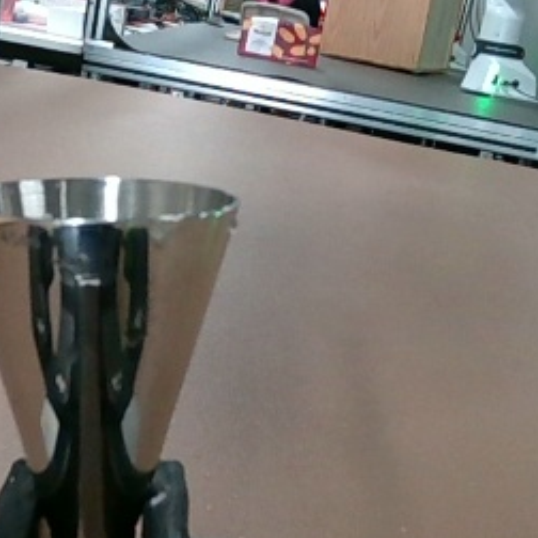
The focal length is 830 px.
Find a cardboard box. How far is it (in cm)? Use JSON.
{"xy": [393, 11], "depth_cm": 263.8}
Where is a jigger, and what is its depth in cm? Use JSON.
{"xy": [90, 272], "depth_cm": 11.2}
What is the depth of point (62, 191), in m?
0.157
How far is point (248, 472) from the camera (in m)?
0.302
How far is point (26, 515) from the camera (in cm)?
13.8
